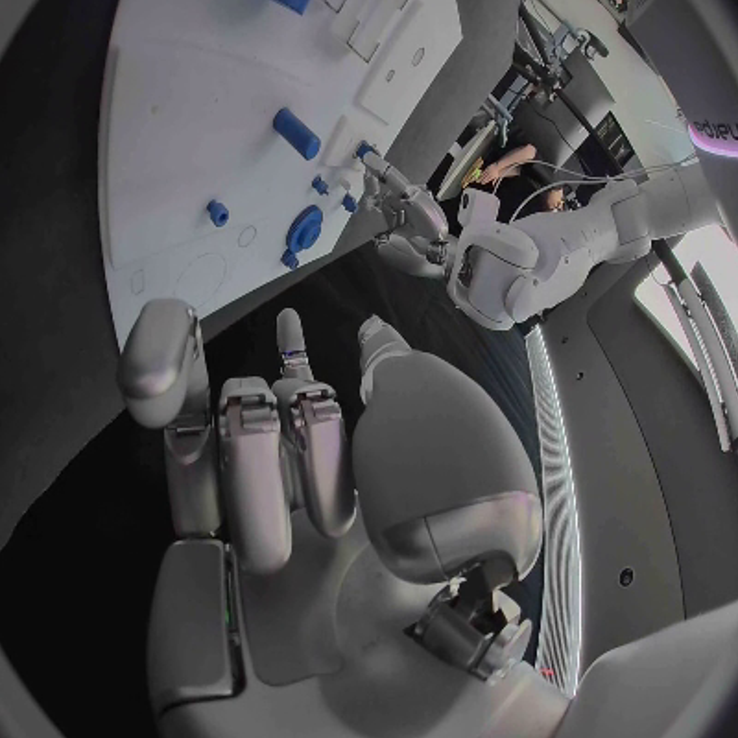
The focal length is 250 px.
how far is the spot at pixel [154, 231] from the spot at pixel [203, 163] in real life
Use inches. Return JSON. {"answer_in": 2}
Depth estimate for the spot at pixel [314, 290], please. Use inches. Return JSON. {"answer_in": 35}
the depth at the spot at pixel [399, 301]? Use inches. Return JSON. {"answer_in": 50}
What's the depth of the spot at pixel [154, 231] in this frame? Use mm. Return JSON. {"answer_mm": 111}
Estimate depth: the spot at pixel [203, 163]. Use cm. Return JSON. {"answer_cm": 11}
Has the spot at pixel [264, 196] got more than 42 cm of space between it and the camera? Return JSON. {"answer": false}
